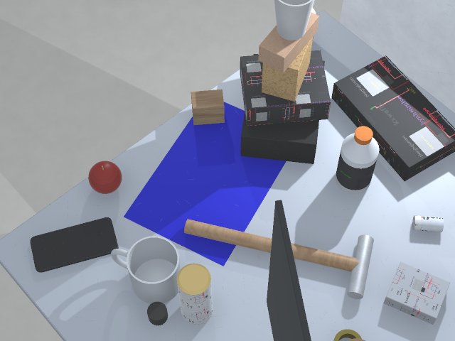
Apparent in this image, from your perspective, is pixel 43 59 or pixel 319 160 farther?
pixel 43 59

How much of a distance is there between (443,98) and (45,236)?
2.825 ft

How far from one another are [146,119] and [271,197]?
1.157m

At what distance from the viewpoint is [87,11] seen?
2.823m

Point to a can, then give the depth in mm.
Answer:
[195,293], 1260 mm

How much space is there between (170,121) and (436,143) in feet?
1.636

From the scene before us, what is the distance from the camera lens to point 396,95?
155.5 centimetres

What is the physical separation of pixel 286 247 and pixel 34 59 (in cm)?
193.5

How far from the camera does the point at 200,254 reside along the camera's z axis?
1438 millimetres

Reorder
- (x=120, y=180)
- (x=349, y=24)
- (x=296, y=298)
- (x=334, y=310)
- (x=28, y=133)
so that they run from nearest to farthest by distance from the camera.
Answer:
(x=296, y=298)
(x=334, y=310)
(x=120, y=180)
(x=349, y=24)
(x=28, y=133)

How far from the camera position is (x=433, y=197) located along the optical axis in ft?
4.908

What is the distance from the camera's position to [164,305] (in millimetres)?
1364

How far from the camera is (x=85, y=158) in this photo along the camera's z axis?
8.238ft

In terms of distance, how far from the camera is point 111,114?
2596 millimetres

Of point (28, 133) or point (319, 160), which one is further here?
point (28, 133)

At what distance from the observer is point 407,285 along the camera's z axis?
137.4 cm

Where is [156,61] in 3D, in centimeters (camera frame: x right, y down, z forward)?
(-23.2, -35.8, 270.6)

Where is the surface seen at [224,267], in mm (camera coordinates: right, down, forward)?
(-6, 168, 1426)

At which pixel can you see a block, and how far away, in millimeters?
[207, 106], 1536 millimeters
